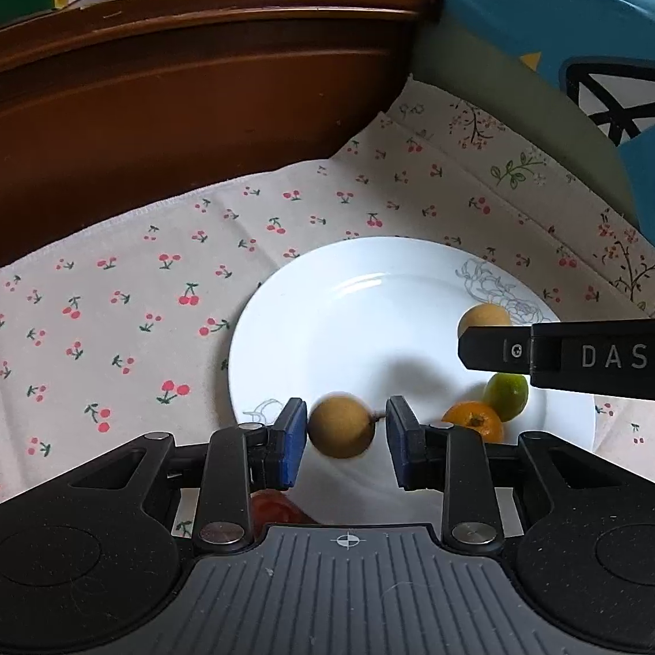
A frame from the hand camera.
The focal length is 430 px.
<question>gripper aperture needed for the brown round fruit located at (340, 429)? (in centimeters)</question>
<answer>2.2 centimeters</answer>
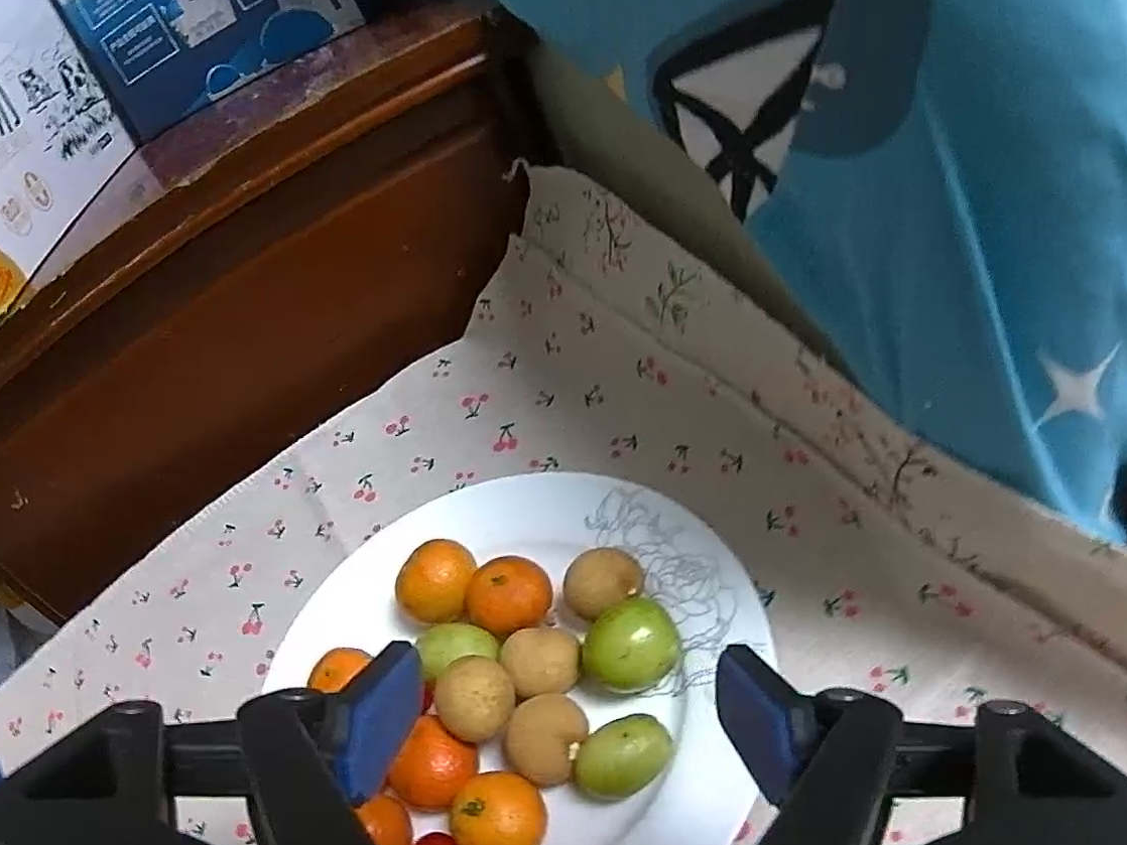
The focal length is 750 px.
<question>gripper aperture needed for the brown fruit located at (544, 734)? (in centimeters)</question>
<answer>2.4 centimeters</answer>
